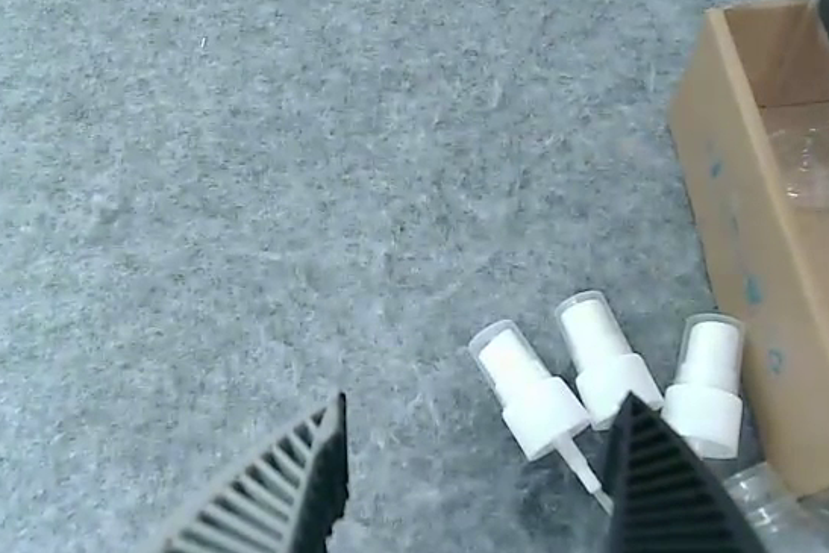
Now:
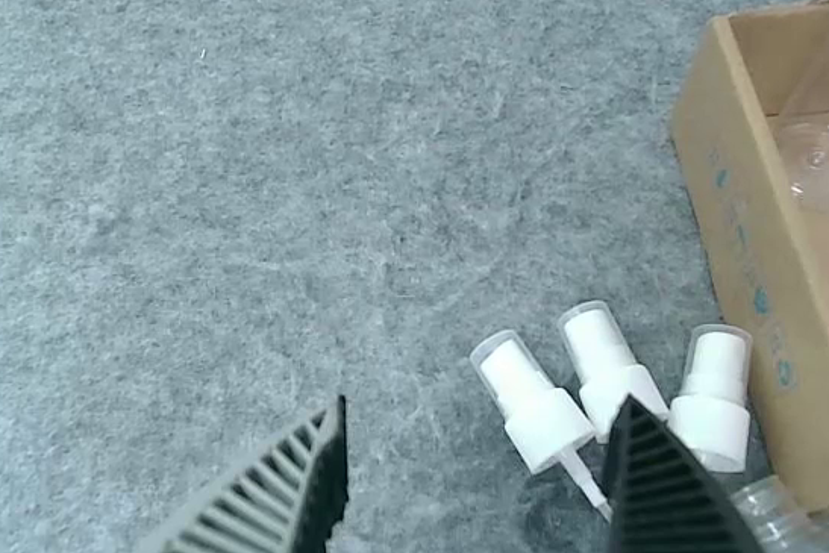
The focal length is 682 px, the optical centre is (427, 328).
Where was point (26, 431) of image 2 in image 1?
[32, 418]
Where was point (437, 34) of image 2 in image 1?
[436, 22]
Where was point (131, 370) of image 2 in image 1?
[135, 359]
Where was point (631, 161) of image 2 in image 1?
[629, 151]
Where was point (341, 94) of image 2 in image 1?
[341, 83]
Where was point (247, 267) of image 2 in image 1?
[249, 257]
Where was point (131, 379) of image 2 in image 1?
[135, 368]
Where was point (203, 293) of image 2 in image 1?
[205, 282]
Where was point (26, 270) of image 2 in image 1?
[30, 260]
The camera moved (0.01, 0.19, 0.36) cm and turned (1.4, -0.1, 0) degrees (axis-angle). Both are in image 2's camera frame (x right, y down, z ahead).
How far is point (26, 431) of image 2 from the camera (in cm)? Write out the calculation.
Same point in image 1: (32, 418)
Lens distortion: small
With the camera's turn undone = (32, 418) rotated by (-1.4, 0.1, 0) degrees = (32, 435)
Parallax in x = 32 - 26 = 6 px, too small to triangulate
Depth ≈ 22.0 cm
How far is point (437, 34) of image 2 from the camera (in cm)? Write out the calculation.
Same point in image 1: (436, 22)
Lens distortion: small
With the camera's turn undone = (436, 22) rotated by (-1.4, 0.1, 0) degrees = (437, 42)
Parallax in y = 42 - 34 = 8 px, too small to triangulate
Depth ≈ 28.2 cm
